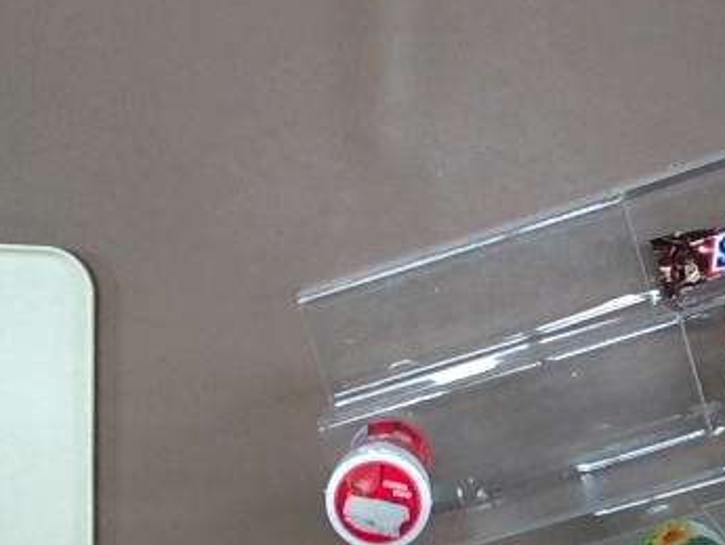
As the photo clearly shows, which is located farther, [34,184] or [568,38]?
[34,184]

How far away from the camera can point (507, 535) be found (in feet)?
1.820

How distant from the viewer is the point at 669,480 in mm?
552

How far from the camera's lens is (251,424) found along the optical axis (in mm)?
598

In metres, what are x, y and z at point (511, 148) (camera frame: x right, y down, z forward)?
(0.101, -0.084, 0.568)

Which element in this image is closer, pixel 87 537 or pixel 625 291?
pixel 625 291

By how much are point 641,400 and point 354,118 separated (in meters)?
0.279

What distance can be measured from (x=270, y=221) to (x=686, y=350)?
302 millimetres

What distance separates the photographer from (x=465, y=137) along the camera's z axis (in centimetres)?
57.2

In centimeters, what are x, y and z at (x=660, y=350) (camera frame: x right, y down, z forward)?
(20.6, 5.3, 56.2)

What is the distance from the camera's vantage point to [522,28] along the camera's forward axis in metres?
0.565

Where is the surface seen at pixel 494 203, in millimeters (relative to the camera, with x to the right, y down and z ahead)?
(90, -47, 570)

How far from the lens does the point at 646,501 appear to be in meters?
0.525

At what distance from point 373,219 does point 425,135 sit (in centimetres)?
6.7

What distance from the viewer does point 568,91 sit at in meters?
0.563

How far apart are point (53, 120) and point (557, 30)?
352 mm

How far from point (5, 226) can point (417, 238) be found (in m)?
0.293

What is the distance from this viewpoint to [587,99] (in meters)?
0.562

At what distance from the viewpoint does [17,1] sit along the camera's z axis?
0.608 meters

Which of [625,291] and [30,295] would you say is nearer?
[625,291]

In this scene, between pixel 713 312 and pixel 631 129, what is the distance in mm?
134
